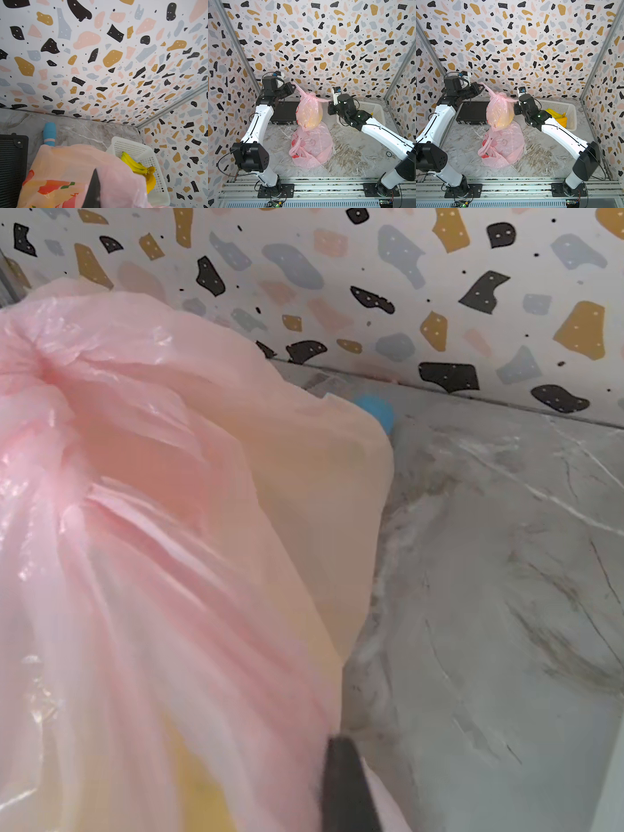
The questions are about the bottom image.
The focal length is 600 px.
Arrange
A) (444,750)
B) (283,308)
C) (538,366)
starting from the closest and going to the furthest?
(444,750) → (538,366) → (283,308)

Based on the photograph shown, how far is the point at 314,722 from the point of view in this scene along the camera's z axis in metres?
0.10

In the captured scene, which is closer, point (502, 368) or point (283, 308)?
point (502, 368)

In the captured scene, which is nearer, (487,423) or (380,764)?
(380,764)

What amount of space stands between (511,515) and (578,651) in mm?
105

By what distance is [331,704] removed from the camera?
0.331 ft

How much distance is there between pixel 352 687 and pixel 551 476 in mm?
223

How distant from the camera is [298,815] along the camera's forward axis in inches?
3.24

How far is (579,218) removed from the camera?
389mm

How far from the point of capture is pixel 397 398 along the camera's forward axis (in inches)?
21.63

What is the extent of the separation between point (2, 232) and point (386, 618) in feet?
1.85

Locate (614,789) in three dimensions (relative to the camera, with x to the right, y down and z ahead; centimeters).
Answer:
(13.3, 10.8, 27.8)

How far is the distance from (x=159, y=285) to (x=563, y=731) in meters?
0.52

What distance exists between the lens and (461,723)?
0.40 metres

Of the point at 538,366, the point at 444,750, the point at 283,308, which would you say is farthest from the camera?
the point at 283,308

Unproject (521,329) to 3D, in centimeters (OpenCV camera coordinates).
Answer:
(17.4, -14.9, 47.9)

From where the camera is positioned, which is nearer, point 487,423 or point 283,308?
point 487,423

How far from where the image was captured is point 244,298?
0.57 m

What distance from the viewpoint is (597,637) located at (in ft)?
1.36

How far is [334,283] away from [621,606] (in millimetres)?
332

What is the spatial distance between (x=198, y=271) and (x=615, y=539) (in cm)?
43.1

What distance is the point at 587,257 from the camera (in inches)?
16.12

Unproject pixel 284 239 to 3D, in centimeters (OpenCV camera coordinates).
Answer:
(-2.4, -22.9, 49.6)
